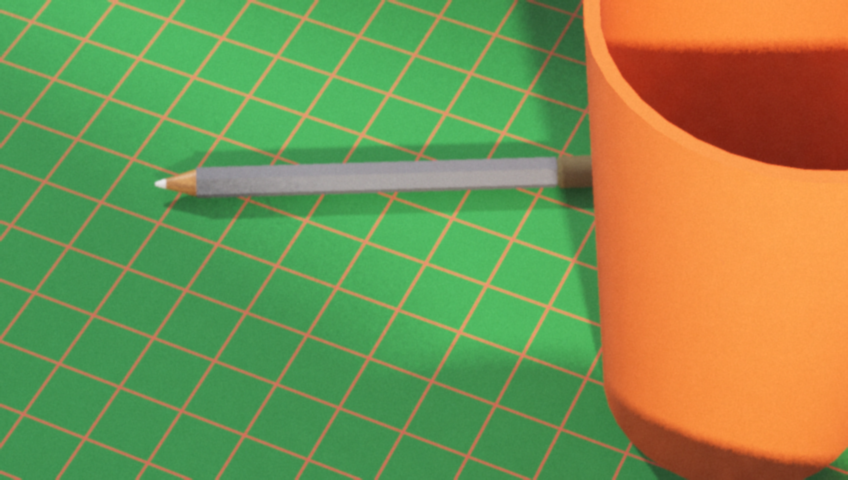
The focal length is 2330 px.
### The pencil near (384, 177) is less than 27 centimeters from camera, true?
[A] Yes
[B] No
B

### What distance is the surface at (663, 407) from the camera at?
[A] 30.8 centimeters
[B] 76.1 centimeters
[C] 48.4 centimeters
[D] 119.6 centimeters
C

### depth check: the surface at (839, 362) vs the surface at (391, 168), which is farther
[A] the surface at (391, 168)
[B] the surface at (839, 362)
A

